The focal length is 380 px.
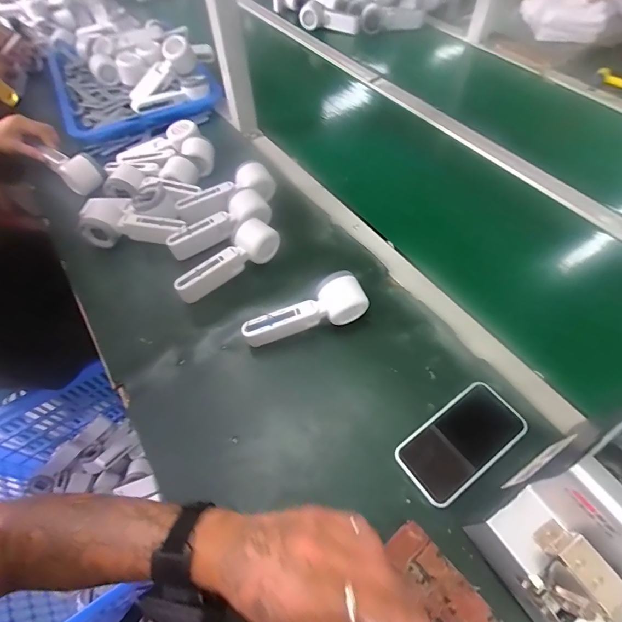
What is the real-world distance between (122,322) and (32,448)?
646mm

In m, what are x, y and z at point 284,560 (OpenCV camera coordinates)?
(-0.019, 0.184, 0.278)

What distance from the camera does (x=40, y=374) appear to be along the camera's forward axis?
2.645 feet

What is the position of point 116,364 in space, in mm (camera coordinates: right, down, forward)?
(-260, 72, 502)

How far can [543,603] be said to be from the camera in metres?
0.305

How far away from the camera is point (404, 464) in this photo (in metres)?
0.421

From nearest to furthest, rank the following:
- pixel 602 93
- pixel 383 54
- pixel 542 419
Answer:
pixel 542 419, pixel 602 93, pixel 383 54

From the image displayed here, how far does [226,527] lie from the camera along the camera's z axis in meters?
0.325

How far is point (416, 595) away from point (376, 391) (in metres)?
0.202

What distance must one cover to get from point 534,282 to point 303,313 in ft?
4.099

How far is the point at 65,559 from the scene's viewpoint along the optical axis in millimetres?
320

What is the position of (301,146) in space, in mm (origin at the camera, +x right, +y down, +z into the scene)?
(-41, -754, 1724)

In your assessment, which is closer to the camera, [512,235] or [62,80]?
[62,80]

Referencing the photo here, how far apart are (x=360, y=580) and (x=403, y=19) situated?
1299 millimetres

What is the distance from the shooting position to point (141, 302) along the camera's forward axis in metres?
0.577

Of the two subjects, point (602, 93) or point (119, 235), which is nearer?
point (119, 235)

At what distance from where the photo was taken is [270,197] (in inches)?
25.73

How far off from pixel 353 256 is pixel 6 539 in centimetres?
50.2

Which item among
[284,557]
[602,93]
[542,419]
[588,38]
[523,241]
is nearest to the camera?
[284,557]

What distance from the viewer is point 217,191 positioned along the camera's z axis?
62.8cm

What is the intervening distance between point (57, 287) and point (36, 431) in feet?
1.366

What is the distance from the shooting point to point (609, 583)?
27.7 centimetres

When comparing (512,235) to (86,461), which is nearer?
(86,461)
